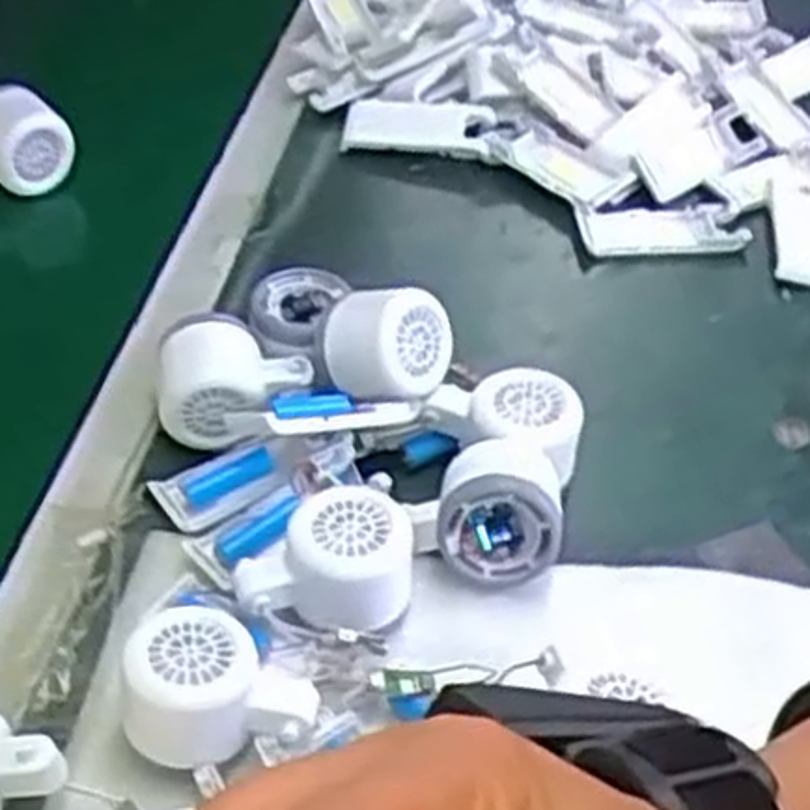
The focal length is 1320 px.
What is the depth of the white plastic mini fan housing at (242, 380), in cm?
71.7
